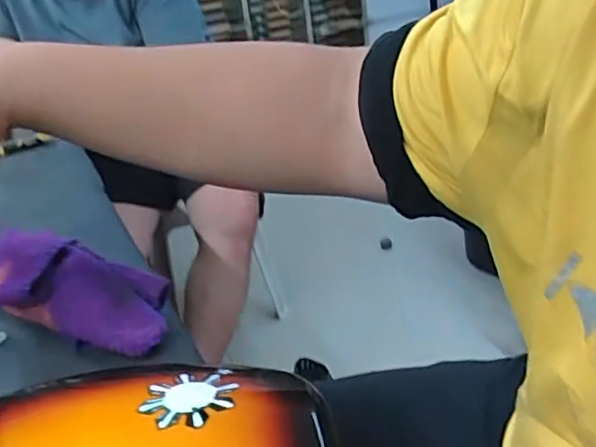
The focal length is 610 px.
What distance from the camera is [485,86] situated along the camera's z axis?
320mm

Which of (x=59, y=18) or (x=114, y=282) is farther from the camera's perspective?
(x=59, y=18)

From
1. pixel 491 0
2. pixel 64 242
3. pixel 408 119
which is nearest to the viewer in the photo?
pixel 491 0

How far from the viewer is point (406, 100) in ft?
1.194

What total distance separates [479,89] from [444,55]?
0.112 feet

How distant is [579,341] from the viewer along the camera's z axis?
0.298 m

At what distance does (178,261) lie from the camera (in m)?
1.553

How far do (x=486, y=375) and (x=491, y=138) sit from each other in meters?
0.356

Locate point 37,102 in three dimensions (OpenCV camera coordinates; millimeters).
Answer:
(-169, -79, 403)

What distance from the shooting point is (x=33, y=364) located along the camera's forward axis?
48.3 centimetres

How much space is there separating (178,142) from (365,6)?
2420 mm

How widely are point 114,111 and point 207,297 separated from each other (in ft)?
3.037

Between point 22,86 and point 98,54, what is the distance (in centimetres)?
5.4

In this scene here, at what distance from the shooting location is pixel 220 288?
132.4 cm

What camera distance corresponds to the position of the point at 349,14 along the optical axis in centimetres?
256.8

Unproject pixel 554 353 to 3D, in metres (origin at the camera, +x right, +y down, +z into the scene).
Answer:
(0.136, 0.069, 0.316)

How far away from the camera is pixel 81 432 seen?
344mm

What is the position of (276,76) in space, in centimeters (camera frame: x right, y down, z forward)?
(-1.6, -10.8, 44.7)

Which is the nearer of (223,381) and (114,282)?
(223,381)

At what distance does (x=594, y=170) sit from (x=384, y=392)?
16.79 inches

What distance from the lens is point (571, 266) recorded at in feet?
0.977

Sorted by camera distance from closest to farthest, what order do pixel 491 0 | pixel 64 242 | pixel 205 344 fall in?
1. pixel 491 0
2. pixel 64 242
3. pixel 205 344

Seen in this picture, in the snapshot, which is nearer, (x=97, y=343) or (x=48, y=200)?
(x=97, y=343)
